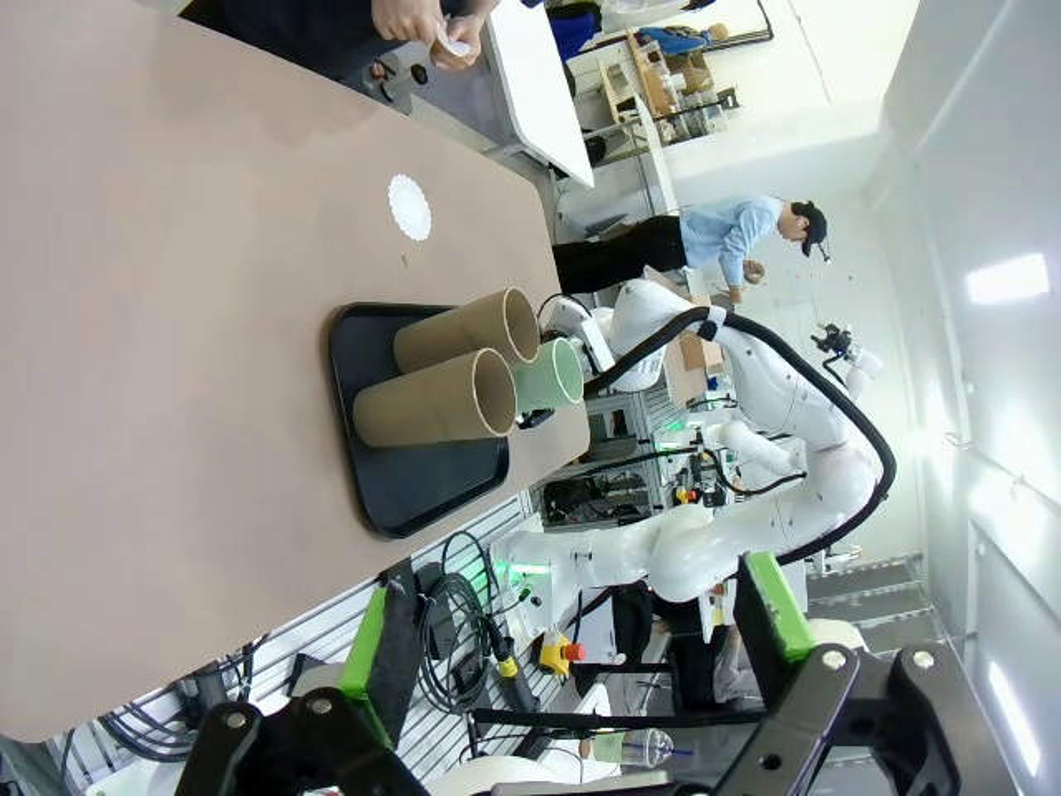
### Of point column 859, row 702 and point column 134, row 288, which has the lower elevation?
Point column 134, row 288.

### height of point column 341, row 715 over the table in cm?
Roughly 35.2 cm.

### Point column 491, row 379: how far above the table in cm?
Roughly 14.1 cm.

